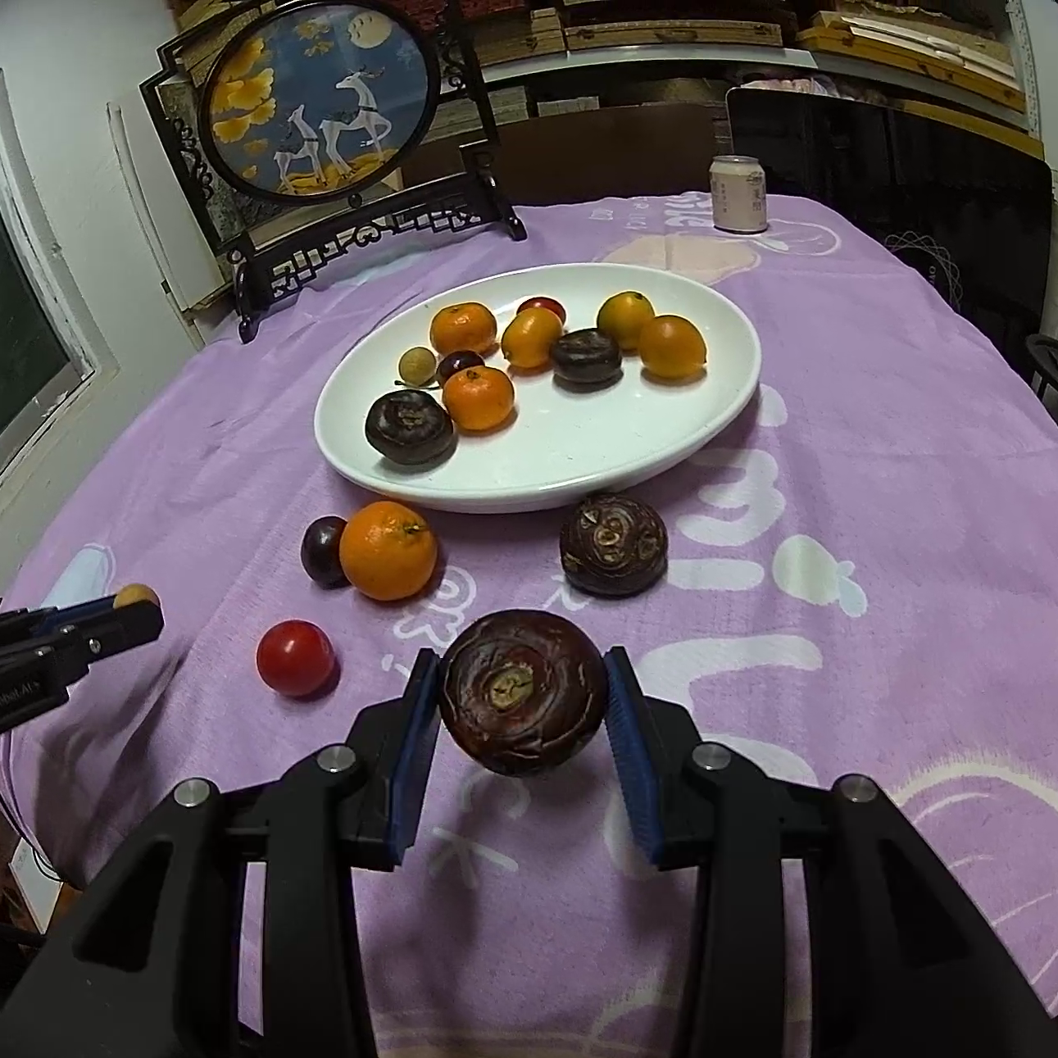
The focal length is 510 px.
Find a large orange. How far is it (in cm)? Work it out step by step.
Position in the image: (389, 545)
Edge pixels: (363, 508), (412, 595)
Size in the image = √((412 - 363)² + (595 - 508)²) = 100 px
True size ≈ 4.0 cm
Depth = focal length × true size / size in the image = 510 × 4.0 / 100 = 20.4 cm
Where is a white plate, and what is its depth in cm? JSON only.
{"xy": [566, 445], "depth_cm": 24.5}
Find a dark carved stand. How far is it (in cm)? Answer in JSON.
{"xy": [270, 271], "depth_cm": 55.4}
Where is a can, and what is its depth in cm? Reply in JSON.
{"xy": [735, 175], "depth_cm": 40.7}
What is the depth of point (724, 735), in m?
0.143
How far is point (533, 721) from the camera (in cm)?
10.2
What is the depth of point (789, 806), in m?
0.067
